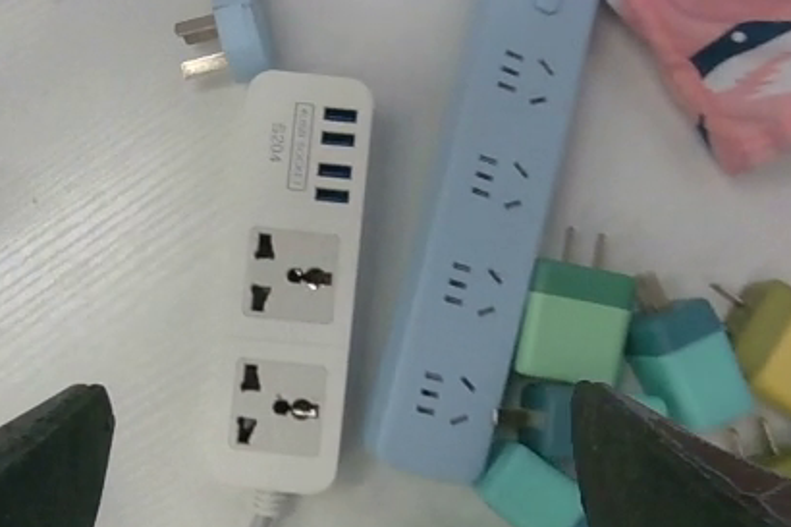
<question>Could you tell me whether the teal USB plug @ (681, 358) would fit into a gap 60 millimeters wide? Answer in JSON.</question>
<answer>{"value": true}</answer>
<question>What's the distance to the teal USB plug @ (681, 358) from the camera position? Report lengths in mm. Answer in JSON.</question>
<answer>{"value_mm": 303}</answer>
